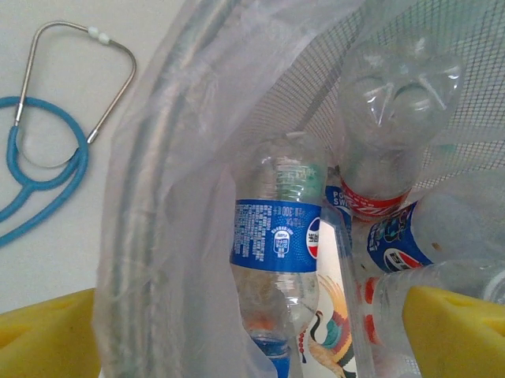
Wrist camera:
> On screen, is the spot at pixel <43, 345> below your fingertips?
Yes.
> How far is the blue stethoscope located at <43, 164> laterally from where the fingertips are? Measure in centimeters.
The lateral move that lines the hand up with the blue stethoscope located at <43, 164> is 22.2 cm to the left.
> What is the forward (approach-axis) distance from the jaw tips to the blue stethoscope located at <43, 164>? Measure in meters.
Along the gripper's pointing direction, the blue stethoscope located at <43, 164> lies ahead of the fingertips by 0.230 m.
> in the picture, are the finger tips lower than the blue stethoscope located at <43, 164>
Yes.
